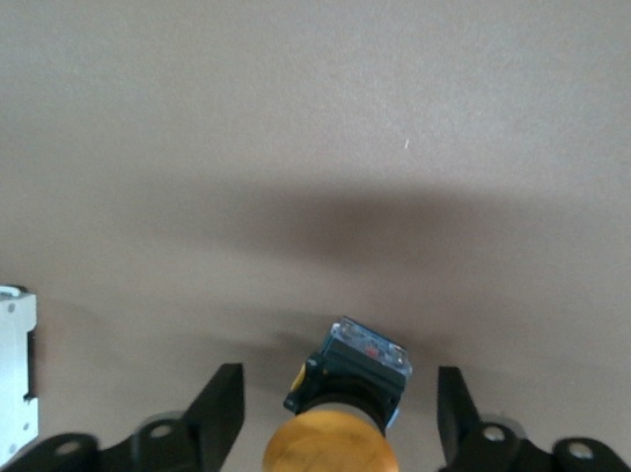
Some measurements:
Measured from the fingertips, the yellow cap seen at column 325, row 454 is 48 mm away.
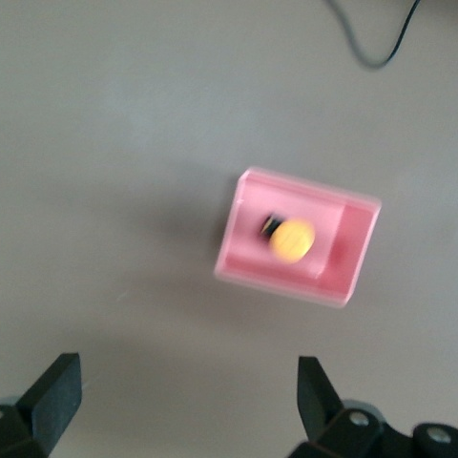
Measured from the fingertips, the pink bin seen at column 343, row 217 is 317 mm away.
